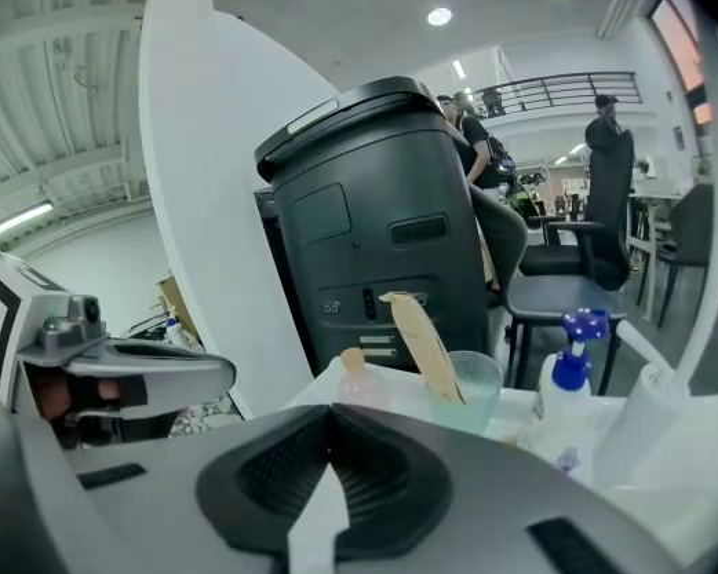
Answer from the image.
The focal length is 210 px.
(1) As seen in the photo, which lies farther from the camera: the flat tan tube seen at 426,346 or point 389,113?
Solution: point 389,113
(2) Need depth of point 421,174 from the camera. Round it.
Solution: approx. 41 centimetres
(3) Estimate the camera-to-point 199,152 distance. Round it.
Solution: approx. 37 centimetres
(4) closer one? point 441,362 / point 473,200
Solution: point 441,362
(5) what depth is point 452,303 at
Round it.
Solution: approx. 47 centimetres
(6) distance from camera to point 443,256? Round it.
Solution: approx. 44 centimetres
